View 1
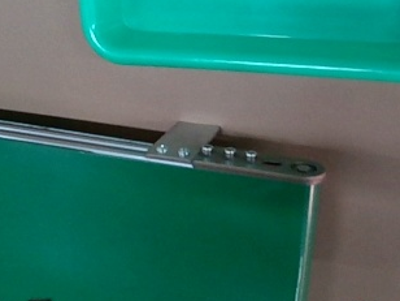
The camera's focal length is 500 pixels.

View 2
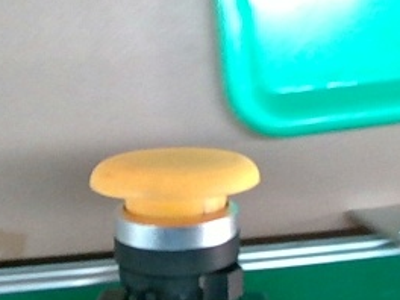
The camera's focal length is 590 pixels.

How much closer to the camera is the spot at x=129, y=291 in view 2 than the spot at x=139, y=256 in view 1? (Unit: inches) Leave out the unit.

8.7

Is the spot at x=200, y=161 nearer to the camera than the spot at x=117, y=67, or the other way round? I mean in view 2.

spot at x=200, y=161

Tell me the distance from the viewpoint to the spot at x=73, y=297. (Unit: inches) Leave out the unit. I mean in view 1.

15.6

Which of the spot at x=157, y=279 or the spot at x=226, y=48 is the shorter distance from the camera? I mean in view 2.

spot at x=157, y=279

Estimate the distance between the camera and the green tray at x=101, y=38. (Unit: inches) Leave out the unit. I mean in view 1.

14.2

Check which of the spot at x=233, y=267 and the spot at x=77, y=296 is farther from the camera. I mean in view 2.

spot at x=77, y=296

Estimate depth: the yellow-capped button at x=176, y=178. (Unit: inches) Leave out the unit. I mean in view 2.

5.3

